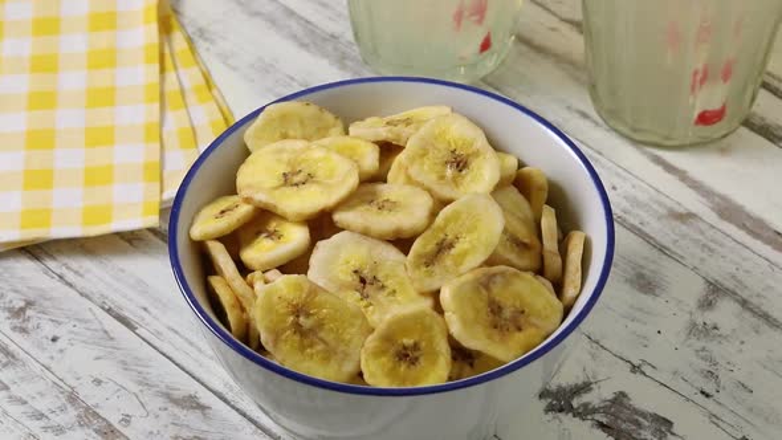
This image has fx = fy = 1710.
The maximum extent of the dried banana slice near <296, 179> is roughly 3 cm.
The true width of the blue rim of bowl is 11 cm.
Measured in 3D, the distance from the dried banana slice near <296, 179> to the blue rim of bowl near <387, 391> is 9 cm.
